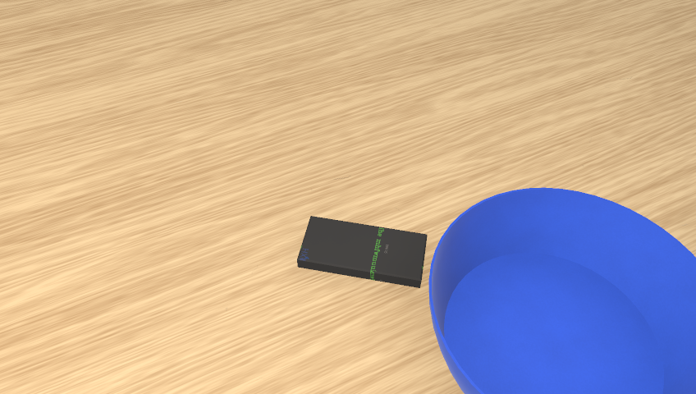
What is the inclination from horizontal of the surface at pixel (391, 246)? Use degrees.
0
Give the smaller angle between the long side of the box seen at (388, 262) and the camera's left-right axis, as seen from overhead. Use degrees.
11
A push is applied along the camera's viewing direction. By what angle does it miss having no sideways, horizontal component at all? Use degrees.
41
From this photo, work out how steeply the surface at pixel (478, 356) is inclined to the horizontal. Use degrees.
0
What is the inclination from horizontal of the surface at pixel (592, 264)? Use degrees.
67
